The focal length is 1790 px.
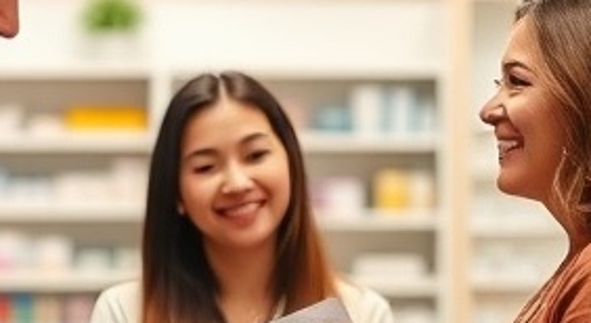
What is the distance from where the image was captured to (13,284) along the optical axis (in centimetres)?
790

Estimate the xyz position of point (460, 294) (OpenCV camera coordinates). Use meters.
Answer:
(0.71, 0.58, 7.85)

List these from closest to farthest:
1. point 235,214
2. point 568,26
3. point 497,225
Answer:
point 568,26, point 235,214, point 497,225

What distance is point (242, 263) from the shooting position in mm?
3367

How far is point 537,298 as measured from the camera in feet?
7.89

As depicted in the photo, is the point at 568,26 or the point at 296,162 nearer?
the point at 568,26

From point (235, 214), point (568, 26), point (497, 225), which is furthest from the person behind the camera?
point (497, 225)

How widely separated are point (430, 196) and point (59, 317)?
1.76 metres

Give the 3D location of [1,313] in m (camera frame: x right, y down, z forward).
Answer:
(-1.31, 0.68, 7.95)

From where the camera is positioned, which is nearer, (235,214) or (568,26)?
(568,26)

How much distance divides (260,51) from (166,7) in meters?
0.47

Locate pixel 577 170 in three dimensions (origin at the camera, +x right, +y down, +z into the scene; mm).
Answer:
(362, 12, 2341)

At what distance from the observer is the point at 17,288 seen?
7962 millimetres

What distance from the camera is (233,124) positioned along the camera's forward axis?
132 inches

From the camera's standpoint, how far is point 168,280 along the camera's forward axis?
3302 millimetres

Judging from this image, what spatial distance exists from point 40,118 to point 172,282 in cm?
500

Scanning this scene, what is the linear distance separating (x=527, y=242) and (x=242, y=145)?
4.86 meters

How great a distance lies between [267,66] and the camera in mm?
8083

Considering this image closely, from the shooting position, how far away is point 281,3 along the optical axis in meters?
8.24

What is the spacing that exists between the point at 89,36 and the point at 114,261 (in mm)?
1025

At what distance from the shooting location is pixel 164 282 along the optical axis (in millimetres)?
3298

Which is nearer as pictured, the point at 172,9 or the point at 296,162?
the point at 296,162

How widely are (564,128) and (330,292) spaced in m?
1.06
